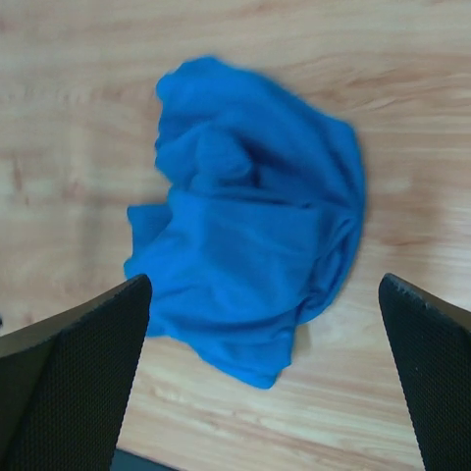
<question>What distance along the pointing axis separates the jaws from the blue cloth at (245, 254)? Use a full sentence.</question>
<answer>The gripper's remaining advance to be level with the blue cloth at (245, 254) is 7.9 cm.</answer>
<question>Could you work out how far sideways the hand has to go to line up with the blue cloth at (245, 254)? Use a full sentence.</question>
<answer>The side offset from the fingertips to the blue cloth at (245, 254) works out to 1.5 cm to the left.</answer>
